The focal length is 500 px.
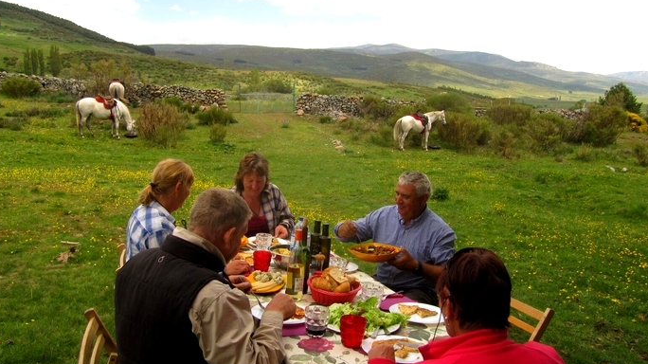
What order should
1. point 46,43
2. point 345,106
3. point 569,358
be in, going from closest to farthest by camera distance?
point 569,358
point 345,106
point 46,43

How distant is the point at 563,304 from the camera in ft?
19.6

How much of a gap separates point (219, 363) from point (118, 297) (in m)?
0.64

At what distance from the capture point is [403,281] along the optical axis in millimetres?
4081

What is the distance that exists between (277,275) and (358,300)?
0.58 m

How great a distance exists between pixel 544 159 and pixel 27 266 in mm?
16254

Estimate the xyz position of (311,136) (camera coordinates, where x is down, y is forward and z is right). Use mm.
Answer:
(-1860, 20506, -528)

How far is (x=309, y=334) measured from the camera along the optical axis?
8.60ft

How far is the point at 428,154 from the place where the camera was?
1823cm

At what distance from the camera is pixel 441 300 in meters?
2.03

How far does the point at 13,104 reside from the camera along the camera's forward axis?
2226 centimetres

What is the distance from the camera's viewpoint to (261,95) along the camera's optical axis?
31.4 metres

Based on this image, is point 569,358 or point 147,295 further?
point 569,358

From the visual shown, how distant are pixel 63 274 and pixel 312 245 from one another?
3911 millimetres

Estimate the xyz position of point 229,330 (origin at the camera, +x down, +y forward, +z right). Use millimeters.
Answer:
(619, 2067, -394)

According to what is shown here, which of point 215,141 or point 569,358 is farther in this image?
point 215,141

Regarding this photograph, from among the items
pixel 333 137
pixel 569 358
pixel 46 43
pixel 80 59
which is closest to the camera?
pixel 569 358

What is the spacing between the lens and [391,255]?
3.40 m

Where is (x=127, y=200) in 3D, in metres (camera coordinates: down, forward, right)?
(0.35, 9.42, -3.74)

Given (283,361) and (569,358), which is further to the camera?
(569,358)

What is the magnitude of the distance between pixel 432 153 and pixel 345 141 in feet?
11.5

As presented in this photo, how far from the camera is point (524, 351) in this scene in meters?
1.86

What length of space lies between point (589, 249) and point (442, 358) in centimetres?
716
